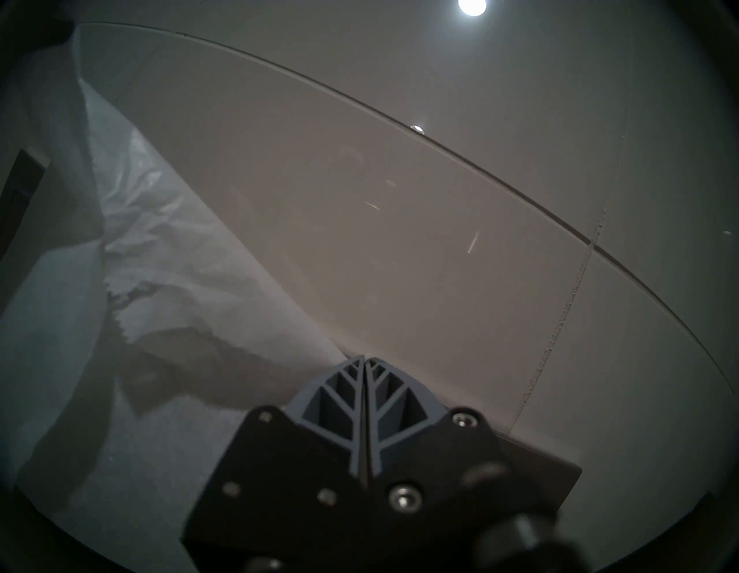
Query: depth from camera for the surface at (378,143)
Don't use digits.
Result: one hundred forty-four millimetres
Query: How far from the camera would you say the surface at (173,387) is? Don't use digits.
Result: one hundred twenty millimetres
Query: Camera distance of the sheet near (160,440)? Don't use digits.
Result: one hundred sixteen millimetres
Query: Is the surface at (494,418) more than 70 millimetres from where the picture was taken?
Result: yep
Query: Tell me how far into the scene the surface at (457,368) sits, measured from the camera. Don't use digits.
Result: one hundred forty-two millimetres
Query: More than 90 millimetres between the camera and the surface at (470,297)?
Result: yep
